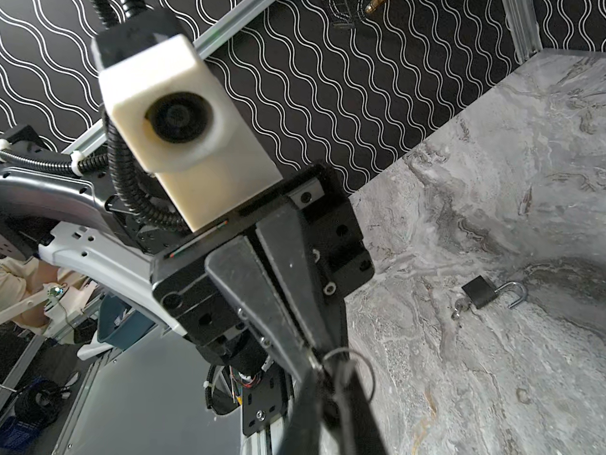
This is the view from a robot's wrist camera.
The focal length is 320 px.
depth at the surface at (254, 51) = 0.593 metres.
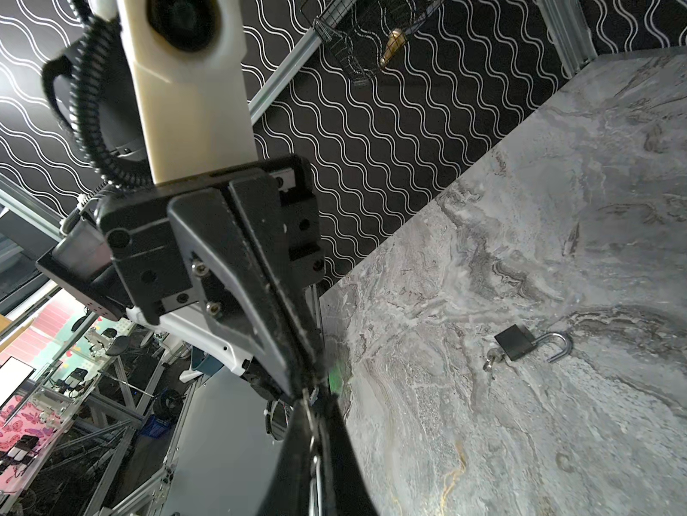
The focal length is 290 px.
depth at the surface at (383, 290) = 0.580 metres.
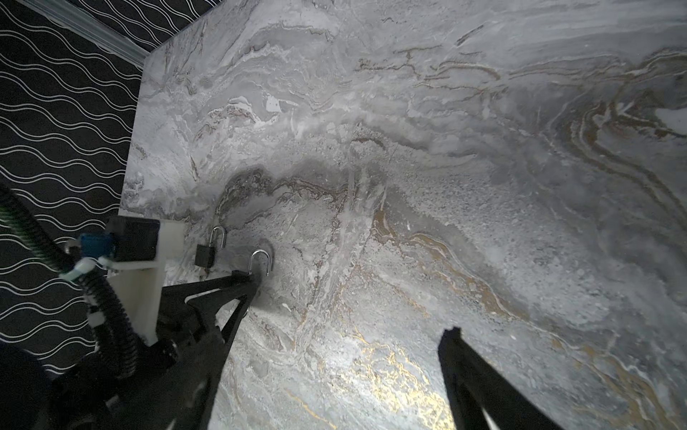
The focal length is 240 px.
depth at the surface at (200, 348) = 0.082 metres.
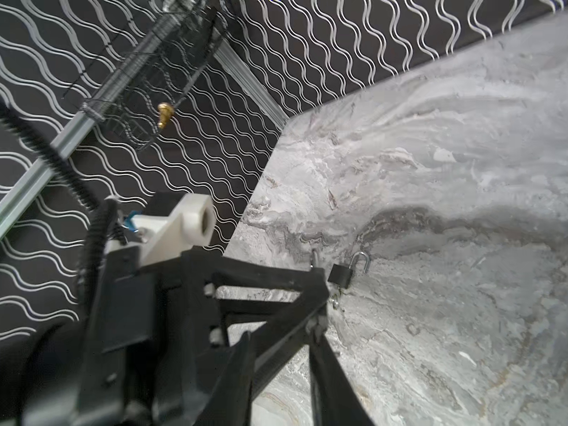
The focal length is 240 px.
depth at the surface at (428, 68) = 0.459 metres.
